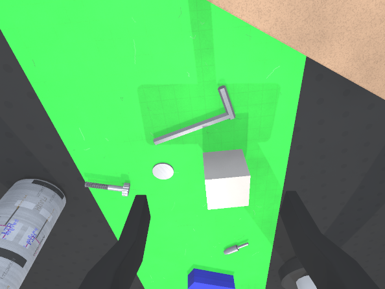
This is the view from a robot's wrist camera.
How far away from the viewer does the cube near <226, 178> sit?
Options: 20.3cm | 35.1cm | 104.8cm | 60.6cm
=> 20.3cm
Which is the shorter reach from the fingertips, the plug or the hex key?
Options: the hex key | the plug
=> the hex key
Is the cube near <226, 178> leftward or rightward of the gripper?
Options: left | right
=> right
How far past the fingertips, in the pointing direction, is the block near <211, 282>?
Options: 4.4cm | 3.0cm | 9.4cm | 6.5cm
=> 9.4cm
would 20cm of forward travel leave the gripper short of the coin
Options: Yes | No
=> No
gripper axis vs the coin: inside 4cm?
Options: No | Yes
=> No
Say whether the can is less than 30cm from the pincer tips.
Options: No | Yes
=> Yes
